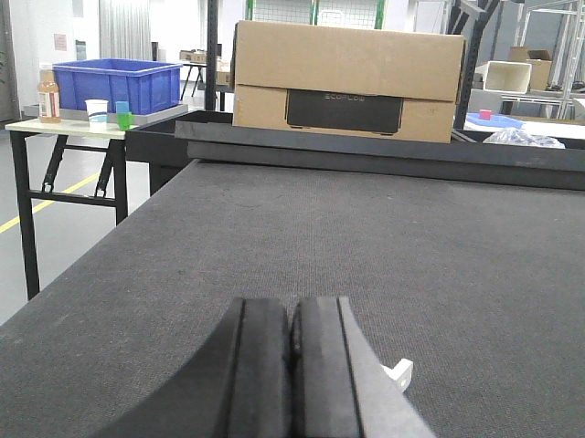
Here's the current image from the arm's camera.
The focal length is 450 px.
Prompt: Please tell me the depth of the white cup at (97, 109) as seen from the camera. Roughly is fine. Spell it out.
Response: one hundred forty-nine centimetres

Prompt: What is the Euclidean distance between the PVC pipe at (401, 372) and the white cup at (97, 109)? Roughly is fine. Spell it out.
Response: one hundred forty-two centimetres

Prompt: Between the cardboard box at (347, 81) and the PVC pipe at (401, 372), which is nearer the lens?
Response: the PVC pipe

